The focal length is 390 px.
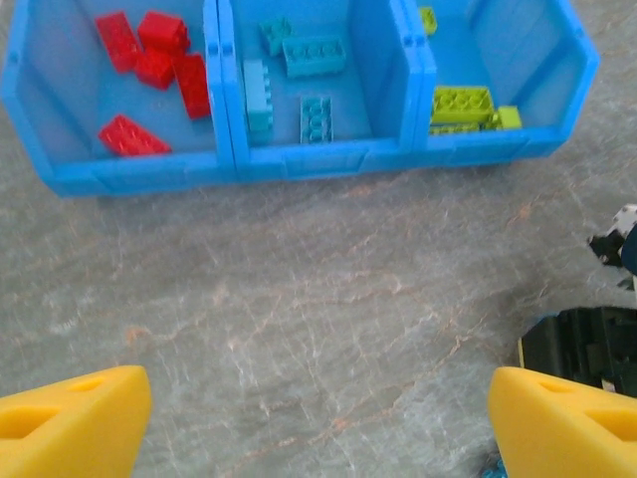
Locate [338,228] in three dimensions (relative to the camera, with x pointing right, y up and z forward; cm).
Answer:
(2.4, 1.1, 36.8)

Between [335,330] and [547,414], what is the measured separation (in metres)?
0.266

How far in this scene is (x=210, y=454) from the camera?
0.292 metres

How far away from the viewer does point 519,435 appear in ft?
0.267

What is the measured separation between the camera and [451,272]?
36.0 centimetres

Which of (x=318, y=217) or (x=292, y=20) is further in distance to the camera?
(x=292, y=20)

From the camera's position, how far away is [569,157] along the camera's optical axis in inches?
16.49

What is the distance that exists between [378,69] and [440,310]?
0.756ft

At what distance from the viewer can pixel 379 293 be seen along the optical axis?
1.142ft

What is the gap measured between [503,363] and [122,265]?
340 mm

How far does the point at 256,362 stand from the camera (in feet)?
1.046

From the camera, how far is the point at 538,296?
357mm

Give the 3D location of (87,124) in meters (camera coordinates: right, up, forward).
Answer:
(-0.215, 0.109, 0.368)

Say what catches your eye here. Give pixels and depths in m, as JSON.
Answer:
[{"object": "blue tray", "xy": [318, 161], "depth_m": 0.340}]

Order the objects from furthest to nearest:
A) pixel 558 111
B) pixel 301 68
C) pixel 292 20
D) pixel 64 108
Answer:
pixel 292 20 → pixel 301 68 → pixel 558 111 → pixel 64 108

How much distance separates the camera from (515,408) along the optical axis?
0.083 m

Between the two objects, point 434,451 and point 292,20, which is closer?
point 434,451

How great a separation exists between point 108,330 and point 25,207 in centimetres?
14.5
